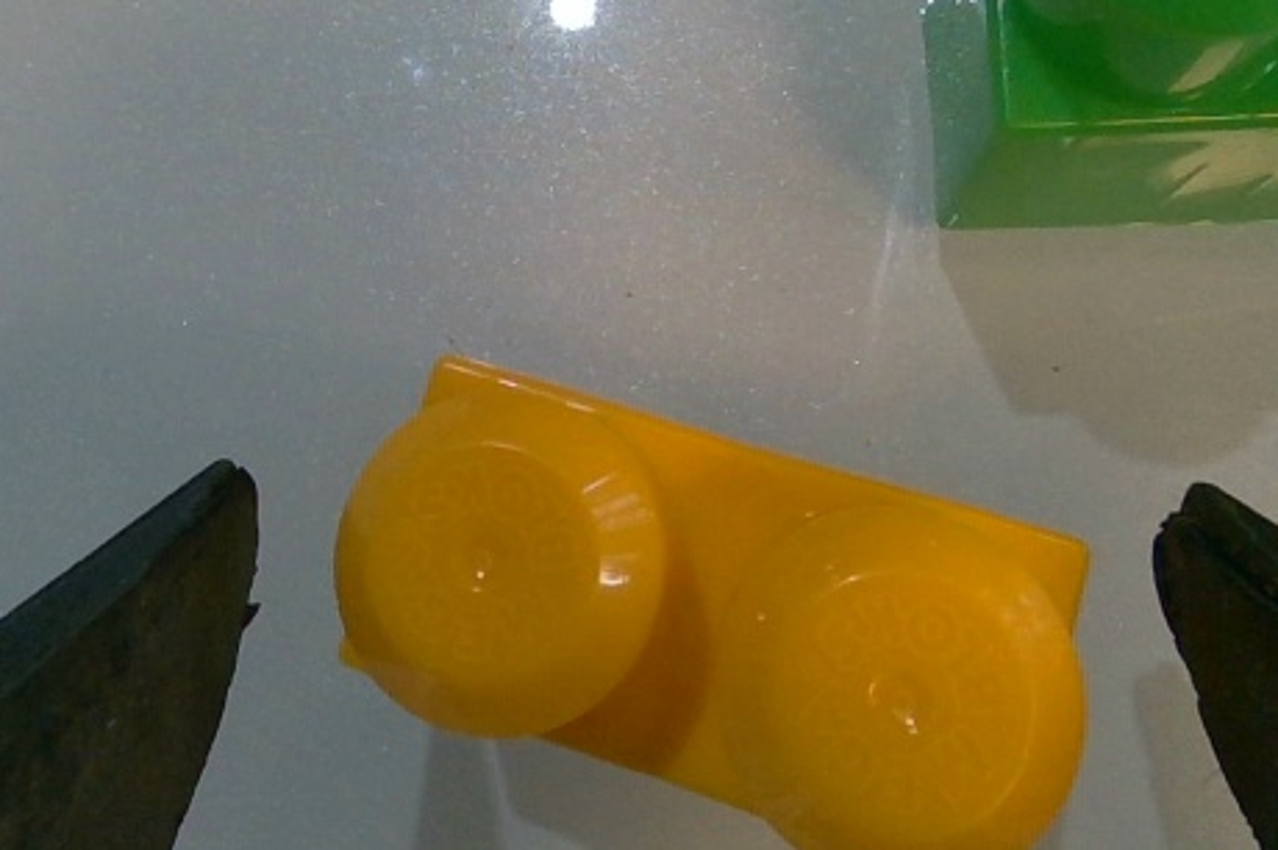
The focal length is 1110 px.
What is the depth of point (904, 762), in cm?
7.6
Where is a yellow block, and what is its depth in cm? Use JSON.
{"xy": [676, 609], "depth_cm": 9.4}
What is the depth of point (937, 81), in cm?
14.3
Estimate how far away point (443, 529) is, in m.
0.09
